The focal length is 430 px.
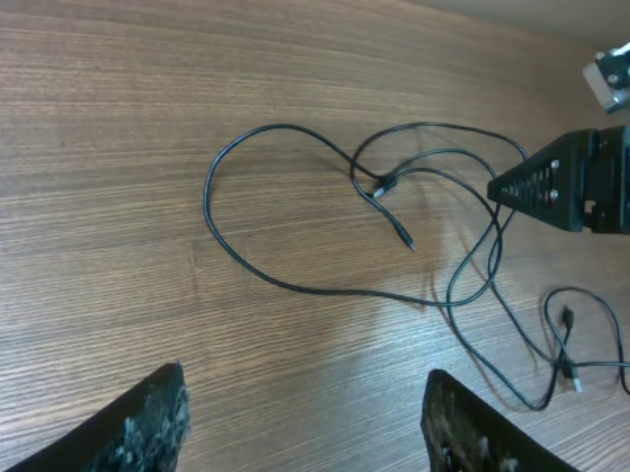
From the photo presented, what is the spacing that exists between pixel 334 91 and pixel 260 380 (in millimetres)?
273

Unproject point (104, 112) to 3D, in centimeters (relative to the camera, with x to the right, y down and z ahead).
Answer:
(-15.1, -8.9, 30.1)

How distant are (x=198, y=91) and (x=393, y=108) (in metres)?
0.199

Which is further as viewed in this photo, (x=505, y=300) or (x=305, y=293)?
(x=505, y=300)

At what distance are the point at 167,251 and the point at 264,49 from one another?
21.5 centimetres

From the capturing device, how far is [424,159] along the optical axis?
0.432m

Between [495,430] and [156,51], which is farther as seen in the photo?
[156,51]

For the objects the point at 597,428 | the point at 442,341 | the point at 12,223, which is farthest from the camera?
the point at 597,428

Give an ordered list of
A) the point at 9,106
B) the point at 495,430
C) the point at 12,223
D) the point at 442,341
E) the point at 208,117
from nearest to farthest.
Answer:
the point at 495,430 → the point at 12,223 → the point at 9,106 → the point at 208,117 → the point at 442,341

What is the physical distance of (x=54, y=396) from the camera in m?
0.231

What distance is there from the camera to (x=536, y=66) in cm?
60.5

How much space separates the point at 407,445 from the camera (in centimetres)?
31.5

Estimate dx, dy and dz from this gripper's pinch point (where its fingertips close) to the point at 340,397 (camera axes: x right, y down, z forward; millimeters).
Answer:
(20, 82, 209)

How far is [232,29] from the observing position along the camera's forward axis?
38.0 cm

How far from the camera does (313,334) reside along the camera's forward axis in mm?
312

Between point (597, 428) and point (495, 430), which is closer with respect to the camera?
point (495, 430)

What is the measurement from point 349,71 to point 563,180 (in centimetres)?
23.3

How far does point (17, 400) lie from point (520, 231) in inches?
17.99

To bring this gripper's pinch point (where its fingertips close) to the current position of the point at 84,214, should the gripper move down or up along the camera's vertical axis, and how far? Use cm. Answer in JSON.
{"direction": "up", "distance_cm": 4.8}

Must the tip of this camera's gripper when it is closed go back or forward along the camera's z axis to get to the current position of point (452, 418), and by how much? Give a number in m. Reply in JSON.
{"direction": "back", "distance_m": 0.017}

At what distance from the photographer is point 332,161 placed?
1.238 feet

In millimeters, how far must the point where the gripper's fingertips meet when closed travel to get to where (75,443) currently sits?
48

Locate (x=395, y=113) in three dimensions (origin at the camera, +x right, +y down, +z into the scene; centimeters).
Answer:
(8.3, -12.6, 43.7)

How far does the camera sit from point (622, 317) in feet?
1.601

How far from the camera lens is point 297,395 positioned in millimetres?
291

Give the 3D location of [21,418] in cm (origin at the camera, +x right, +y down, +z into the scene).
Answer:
(-15.6, 9.7, 22.1)

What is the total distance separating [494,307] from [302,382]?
0.210m
